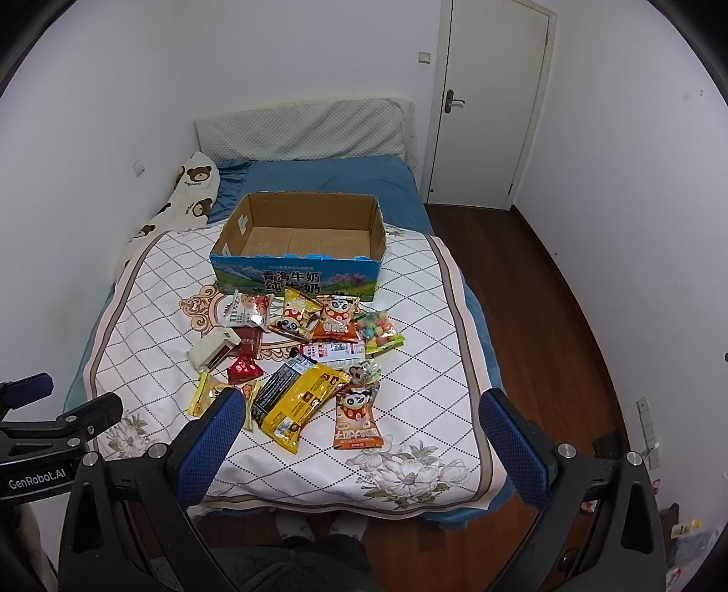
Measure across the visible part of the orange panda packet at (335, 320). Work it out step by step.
Real span ≈ 9.1 cm
Edges: (334, 340), (337, 295)
Span in pixels = √((337 - 334)² + (340 - 295)²) = 45 px
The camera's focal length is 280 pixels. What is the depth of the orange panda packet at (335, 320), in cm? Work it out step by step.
Distance from the camera = focal length × real span / span in pixels = 280 × 9.1 / 45 = 56.6 cm
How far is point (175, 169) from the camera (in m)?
1.336
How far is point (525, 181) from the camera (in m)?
1.938
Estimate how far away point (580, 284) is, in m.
1.497
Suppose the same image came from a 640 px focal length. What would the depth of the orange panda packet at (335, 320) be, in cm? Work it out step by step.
Distance from the camera = focal length × real span / span in pixels = 640 × 9.1 / 45 = 129.4 cm
